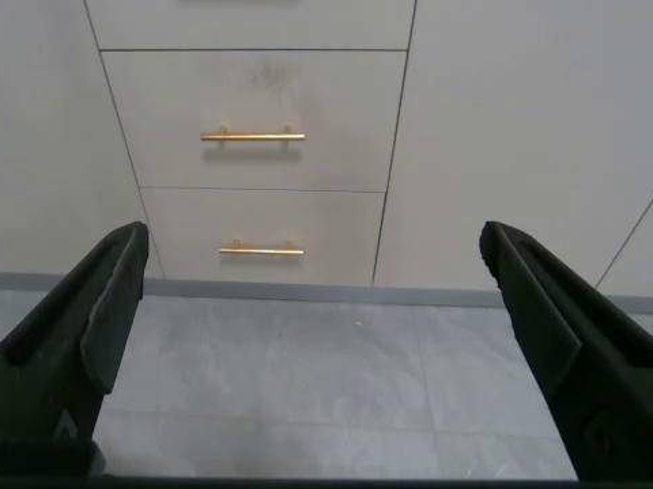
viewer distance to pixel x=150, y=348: 89.3 centimetres
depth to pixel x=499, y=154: 71.3 centimetres
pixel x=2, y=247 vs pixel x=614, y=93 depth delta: 18.8 centimetres
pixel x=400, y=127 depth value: 67.2 centimetres
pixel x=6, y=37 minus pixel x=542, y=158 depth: -16.6 centimetres
